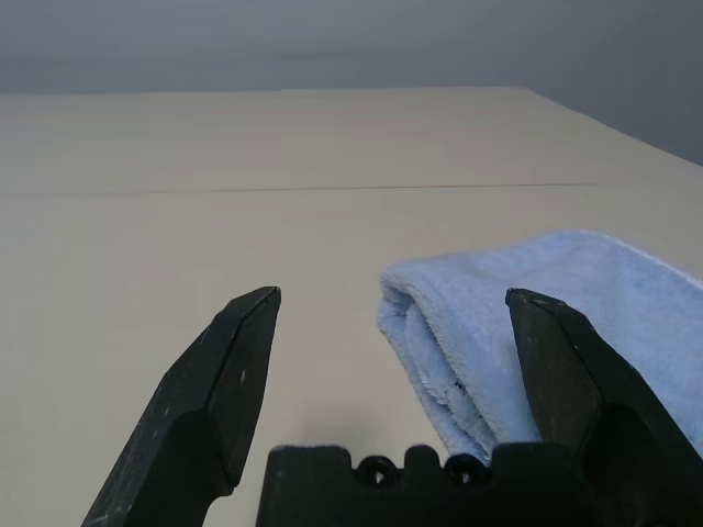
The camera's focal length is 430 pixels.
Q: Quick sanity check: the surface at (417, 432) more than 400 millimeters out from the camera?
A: no
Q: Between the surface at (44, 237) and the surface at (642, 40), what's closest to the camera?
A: the surface at (44, 237)
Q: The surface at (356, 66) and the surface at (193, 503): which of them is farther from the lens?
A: the surface at (356, 66)
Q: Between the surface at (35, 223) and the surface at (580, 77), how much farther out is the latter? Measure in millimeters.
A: approximately 472 millimeters
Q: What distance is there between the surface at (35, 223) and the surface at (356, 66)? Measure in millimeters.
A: approximately 620 millimeters
